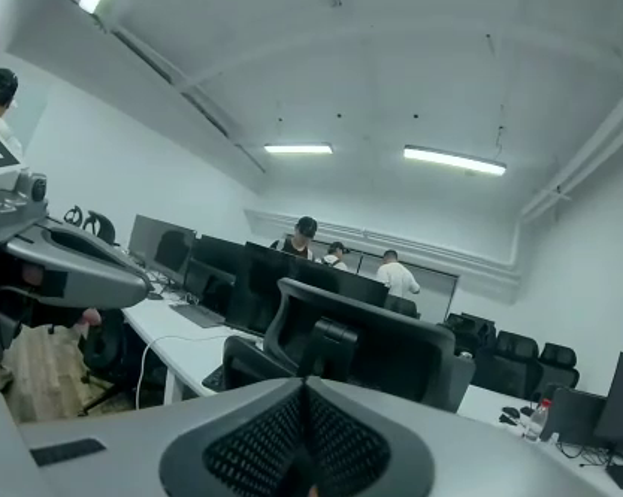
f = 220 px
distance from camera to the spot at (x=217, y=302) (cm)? 137.7 cm
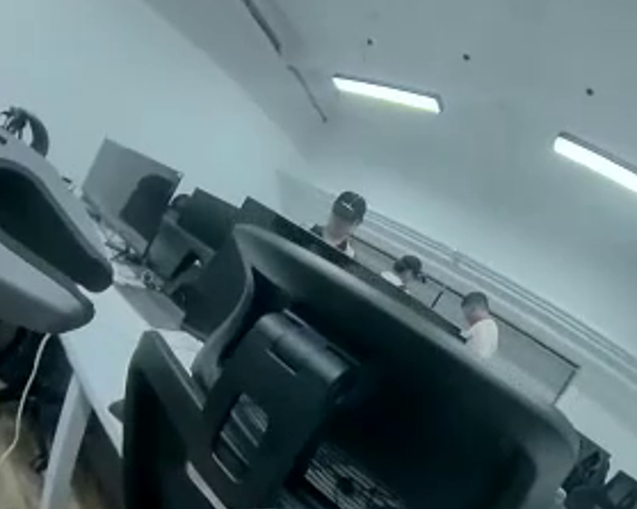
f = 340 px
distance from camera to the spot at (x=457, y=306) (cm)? 392.1 cm
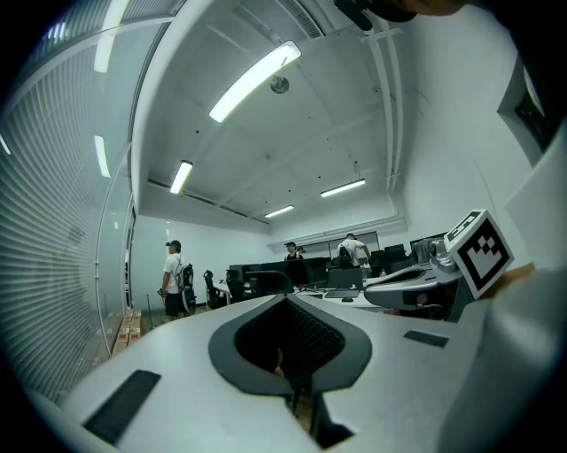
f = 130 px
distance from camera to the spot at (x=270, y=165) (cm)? 307.4 cm
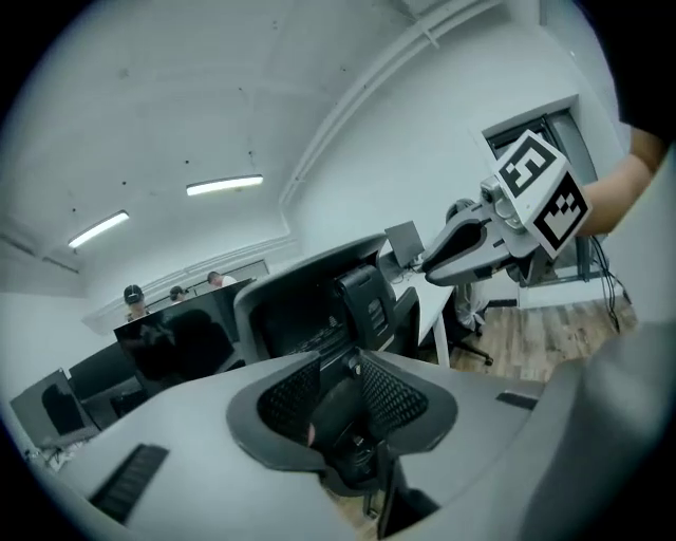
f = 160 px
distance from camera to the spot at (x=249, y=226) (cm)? 337.6 cm
